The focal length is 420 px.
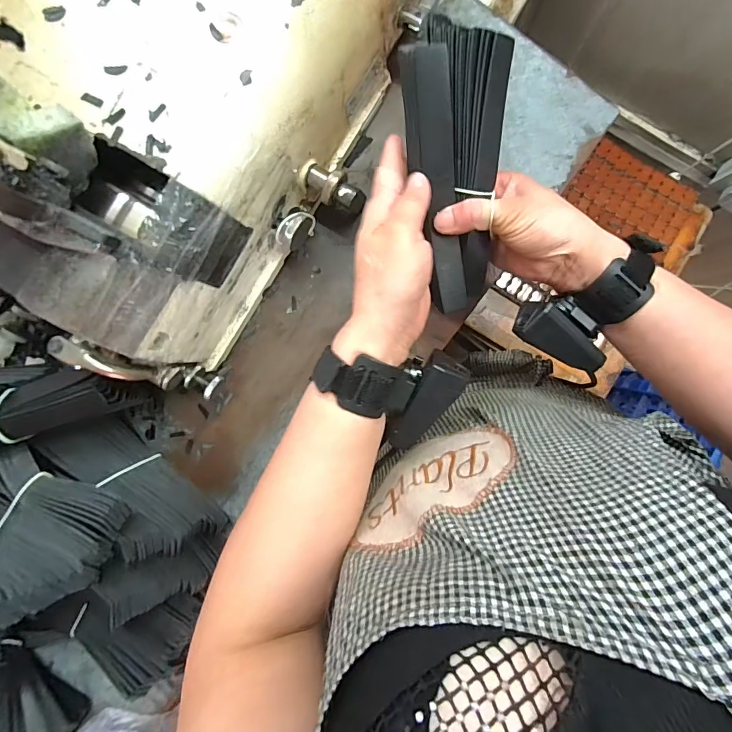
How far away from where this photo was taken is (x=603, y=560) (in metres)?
0.172

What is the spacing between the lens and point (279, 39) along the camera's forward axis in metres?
0.288

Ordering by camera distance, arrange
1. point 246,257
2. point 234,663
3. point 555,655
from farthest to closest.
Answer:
point 246,257 > point 234,663 > point 555,655

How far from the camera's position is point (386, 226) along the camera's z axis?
0.247 meters

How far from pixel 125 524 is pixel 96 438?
0.113 m

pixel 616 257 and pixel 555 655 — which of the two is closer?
pixel 555 655

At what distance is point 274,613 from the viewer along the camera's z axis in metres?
0.256

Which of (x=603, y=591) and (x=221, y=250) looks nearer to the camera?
(x=603, y=591)

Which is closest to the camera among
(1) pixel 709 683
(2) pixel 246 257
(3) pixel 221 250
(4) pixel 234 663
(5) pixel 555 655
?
(1) pixel 709 683

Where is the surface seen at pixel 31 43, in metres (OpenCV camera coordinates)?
(-0.238, -0.234, 0.300)

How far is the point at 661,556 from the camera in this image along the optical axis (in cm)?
16.2

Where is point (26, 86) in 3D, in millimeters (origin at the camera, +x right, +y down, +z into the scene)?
(-241, -202, 302)

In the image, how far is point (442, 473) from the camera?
10.91 inches

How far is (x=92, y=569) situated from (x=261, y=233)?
0.936 feet

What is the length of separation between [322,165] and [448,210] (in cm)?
17.8

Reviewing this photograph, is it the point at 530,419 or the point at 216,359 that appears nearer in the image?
the point at 530,419

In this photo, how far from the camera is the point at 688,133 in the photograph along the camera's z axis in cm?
58.6

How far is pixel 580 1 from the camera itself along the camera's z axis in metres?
0.505

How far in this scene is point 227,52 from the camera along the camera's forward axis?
29.0 centimetres

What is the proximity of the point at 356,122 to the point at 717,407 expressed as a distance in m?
0.389

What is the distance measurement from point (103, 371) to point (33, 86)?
20.9cm

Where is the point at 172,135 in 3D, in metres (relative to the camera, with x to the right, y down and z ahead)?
(-0.136, -0.166, 0.295)

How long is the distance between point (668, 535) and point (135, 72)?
0.416 m
